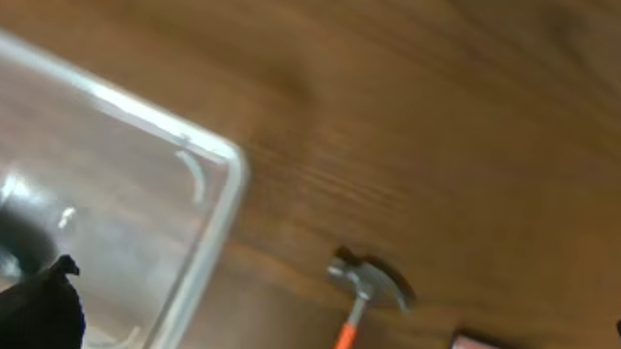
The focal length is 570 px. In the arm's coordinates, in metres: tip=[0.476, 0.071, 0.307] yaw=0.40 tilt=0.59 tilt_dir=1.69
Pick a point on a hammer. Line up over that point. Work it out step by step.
Hammer: pixel (365, 276)
Where the gripper would land: (268, 214)
Error right in the picture ≈ 0.070 m
Error up in the picture ≈ -0.044 m
Picture right, in the arm's axes = (cos(yaw), sin(yaw)) = (cos(0.40), sin(0.40)) = (0.921, 0.389)
Picture up, in the arm's axes = (-sin(yaw), cos(yaw)) = (-0.389, 0.921)
Move = error right × picture right + error up × picture up = 0.070 × (0.921, 0.389) + (-0.044) × (-0.389, 0.921) = (0.082, -0.013) m
Goal = tip + move = (0.476, 0.071) + (0.082, -0.013) = (0.558, 0.058) m
Length of the move = √(0.082² + (-0.013)²) = 0.083 m
Lined up before the move (within 0.02 m)? 0.083 ≥ 0.02, so no
